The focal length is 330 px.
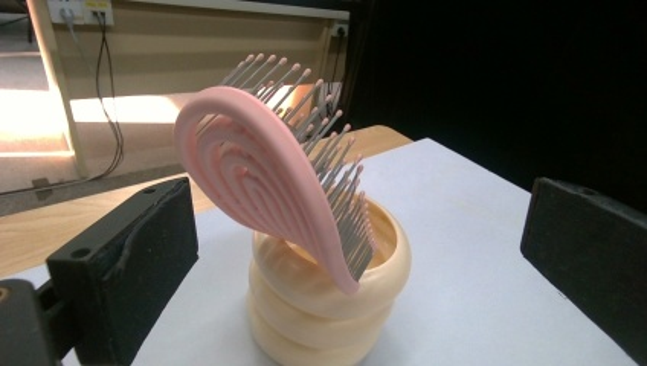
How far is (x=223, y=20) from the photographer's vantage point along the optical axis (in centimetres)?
138.4

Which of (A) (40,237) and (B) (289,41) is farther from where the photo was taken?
(B) (289,41)

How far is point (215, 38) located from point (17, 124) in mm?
1096

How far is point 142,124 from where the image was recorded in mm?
1521

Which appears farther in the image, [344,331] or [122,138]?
[122,138]

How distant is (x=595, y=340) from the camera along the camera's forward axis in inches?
11.74

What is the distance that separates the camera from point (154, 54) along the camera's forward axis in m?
1.291

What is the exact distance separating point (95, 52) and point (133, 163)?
19.39 inches

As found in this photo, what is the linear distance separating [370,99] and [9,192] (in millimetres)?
1454

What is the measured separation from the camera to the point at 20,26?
2503 mm

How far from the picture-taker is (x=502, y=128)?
104.9 cm

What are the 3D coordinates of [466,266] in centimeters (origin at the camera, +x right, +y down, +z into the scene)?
(15.1, 8.8, 34.9)

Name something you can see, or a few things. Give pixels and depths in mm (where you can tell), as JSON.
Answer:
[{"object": "pink hairbrush", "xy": [263, 171]}, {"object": "cream ringed holder", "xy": [328, 305], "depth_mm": 182}]

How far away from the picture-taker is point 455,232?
1.287 feet

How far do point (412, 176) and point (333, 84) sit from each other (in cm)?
144.5

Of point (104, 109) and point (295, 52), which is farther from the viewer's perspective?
point (295, 52)

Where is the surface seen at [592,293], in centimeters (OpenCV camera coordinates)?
(6.1, 2.5, 7.4)

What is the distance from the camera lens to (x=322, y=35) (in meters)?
1.701
